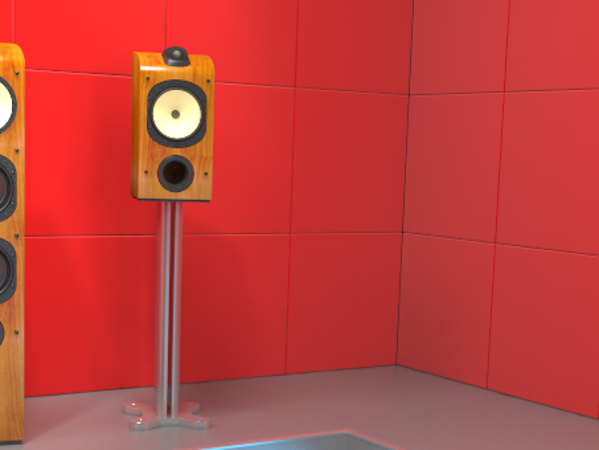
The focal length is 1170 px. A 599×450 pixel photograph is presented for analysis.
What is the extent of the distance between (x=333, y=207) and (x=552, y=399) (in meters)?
1.03

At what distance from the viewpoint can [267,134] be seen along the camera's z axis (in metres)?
4.02

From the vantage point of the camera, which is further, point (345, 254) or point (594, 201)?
point (345, 254)

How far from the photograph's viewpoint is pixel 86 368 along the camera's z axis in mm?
3704

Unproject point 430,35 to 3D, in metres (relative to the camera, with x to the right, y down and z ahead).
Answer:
(0.46, -0.67, 4.24)

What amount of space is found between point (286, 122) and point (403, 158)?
53cm

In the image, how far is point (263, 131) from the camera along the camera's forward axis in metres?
4.01

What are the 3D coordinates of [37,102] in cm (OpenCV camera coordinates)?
(-79, -37, 356)

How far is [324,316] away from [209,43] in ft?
3.45

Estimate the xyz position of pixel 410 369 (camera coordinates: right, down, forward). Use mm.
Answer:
(410, 535, 4311)

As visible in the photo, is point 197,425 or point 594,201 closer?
point 197,425

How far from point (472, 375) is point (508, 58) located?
1073 mm

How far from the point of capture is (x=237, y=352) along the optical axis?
13.2 feet

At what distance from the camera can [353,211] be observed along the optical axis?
4.24 m

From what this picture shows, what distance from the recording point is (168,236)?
327 cm

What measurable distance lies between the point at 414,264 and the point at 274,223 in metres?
0.59

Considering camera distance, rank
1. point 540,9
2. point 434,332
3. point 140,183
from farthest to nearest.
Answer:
point 434,332, point 540,9, point 140,183

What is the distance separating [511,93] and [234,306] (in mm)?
1159

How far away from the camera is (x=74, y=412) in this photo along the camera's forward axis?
3424mm

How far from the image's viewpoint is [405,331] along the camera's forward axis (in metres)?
4.36

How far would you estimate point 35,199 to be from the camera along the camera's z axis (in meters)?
3.58

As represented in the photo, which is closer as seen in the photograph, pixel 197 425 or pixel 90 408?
pixel 197 425

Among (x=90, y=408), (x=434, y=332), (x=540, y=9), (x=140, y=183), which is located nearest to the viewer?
(x=140, y=183)
